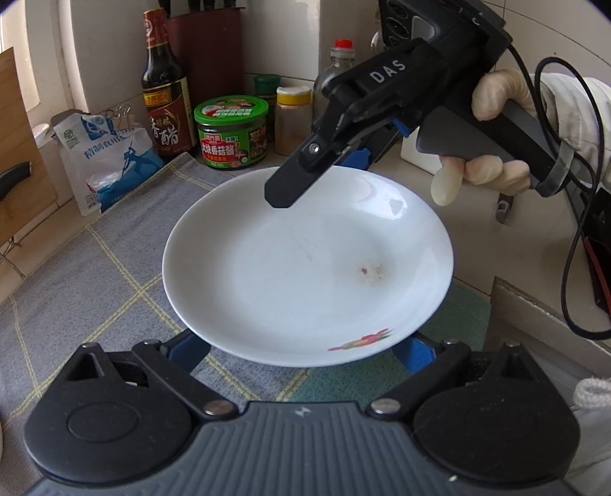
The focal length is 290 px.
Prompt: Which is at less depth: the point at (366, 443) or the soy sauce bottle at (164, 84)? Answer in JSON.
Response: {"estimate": "point at (366, 443)"}

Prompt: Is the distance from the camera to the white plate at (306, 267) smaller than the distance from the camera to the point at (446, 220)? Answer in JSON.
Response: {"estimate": true}

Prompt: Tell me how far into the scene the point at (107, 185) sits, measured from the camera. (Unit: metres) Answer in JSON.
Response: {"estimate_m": 0.293}

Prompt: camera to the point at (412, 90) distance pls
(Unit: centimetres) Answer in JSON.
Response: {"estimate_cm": 10.7}

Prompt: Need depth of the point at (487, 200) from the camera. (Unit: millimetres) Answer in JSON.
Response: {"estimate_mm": 339}

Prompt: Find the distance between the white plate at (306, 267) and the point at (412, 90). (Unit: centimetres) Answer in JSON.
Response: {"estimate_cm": 11.9}

